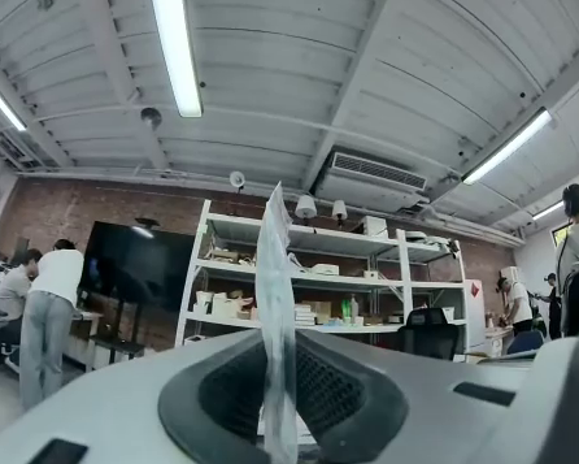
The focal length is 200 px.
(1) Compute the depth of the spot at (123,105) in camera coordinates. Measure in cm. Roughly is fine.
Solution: 131 centimetres
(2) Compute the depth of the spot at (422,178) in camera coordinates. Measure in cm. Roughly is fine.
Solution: 210 centimetres
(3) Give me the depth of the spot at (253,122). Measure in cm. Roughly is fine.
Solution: 188 centimetres
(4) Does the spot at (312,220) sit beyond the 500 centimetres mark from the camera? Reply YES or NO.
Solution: NO
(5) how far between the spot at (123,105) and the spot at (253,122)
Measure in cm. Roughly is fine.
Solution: 132 centimetres
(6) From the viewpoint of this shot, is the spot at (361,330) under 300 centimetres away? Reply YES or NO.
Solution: YES
